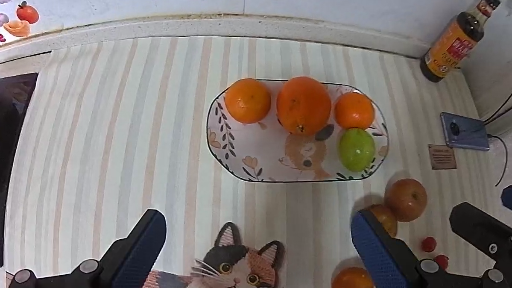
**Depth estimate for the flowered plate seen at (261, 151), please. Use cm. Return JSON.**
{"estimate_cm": 37.3}

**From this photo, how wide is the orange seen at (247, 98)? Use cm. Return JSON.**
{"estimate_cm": 6.1}

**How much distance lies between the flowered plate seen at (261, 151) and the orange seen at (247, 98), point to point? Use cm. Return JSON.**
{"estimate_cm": 8.0}

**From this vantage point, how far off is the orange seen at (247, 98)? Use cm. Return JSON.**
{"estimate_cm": 34.4}

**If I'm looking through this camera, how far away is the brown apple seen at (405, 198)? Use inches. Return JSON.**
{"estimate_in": 12.5}

